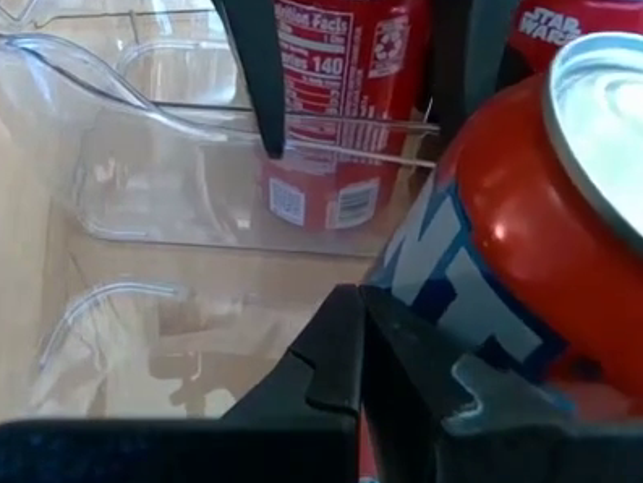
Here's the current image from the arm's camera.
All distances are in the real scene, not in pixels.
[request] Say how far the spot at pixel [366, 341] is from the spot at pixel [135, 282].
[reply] ~137mm.
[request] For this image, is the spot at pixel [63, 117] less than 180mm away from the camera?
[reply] No.
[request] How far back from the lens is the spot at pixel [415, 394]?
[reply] ~67mm.
